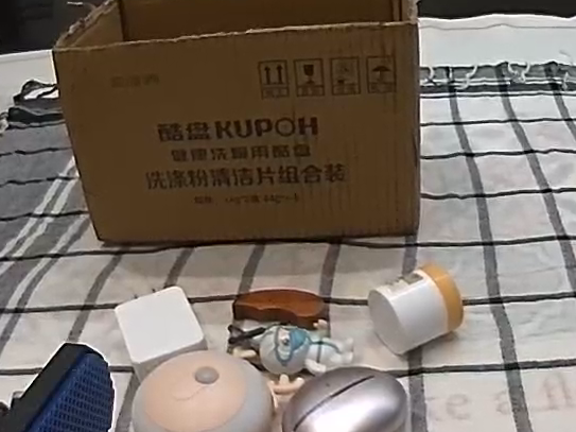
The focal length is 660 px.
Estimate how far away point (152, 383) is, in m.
0.301
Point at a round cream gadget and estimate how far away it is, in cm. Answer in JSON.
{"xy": [204, 405], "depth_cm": 28.6}
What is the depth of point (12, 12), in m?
1.771
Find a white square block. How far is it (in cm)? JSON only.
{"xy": [160, 325], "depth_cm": 34.8}
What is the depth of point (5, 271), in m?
0.425
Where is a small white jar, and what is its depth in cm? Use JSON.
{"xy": [414, 308], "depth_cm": 33.9}
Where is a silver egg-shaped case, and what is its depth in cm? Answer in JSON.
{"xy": [347, 414], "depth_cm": 28.6}
